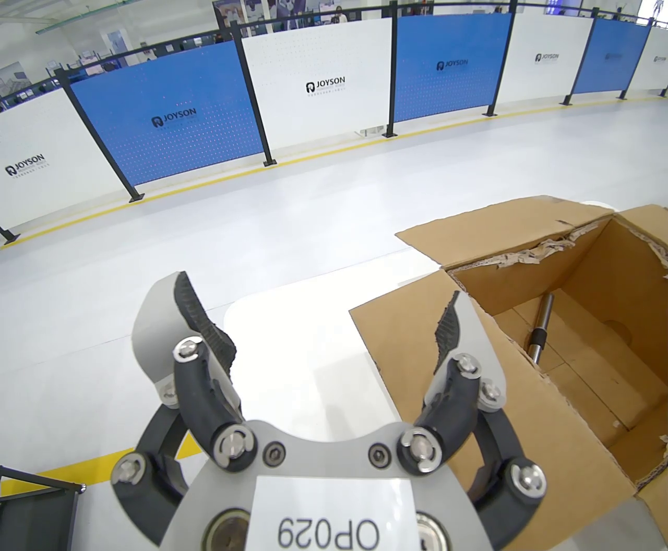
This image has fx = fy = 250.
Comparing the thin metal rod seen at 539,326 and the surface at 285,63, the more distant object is the surface at 285,63.
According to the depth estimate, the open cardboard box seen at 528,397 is 0.19 m from the camera.
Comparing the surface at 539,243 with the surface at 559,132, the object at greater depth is the surface at 559,132.
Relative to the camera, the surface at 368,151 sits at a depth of 2.60 m.
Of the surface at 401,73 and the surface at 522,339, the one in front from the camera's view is the surface at 522,339.
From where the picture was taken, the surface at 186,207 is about 2.16 m away.
